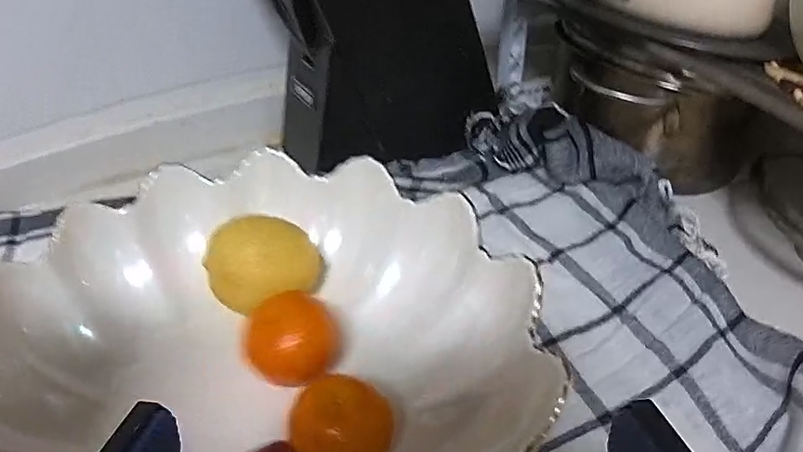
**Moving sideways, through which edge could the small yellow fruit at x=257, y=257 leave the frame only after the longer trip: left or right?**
Right.

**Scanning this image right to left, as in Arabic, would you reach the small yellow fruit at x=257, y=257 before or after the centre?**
After.

